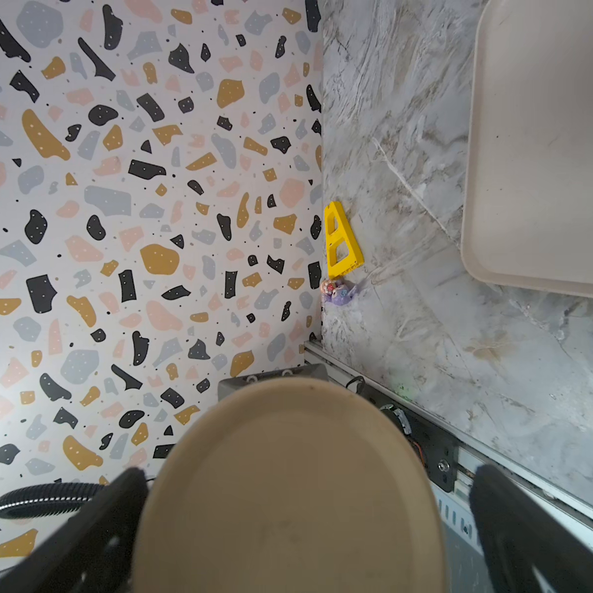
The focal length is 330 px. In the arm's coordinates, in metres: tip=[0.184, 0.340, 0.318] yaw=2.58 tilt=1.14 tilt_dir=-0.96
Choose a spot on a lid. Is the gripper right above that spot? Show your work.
Lid: at (290, 487)
Spot straight below the gripper: (313, 483)
Error right in the picture ≈ -0.001 m
Error up in the picture ≈ 0.001 m
Picture right, in the arm's axes = (cos(yaw), sin(yaw)) = (cos(2.58), sin(2.58)) = (-0.846, 0.533)
Picture up, in the arm's axes = (-sin(yaw), cos(yaw)) = (-0.533, -0.846)
Move = error right × picture right + error up × picture up = -0.001 × (-0.846, 0.533) + 0.001 × (-0.533, -0.846) = (0.000, -0.001) m
Target = tip + move = (0.184, 0.340) + (0.000, -0.001) = (0.184, 0.339) m
Length of the move = √(0.000² + (-0.001)²) = 0.001 m
Lined up (within 0.02 m)? 0.001 < 0.02, so yes
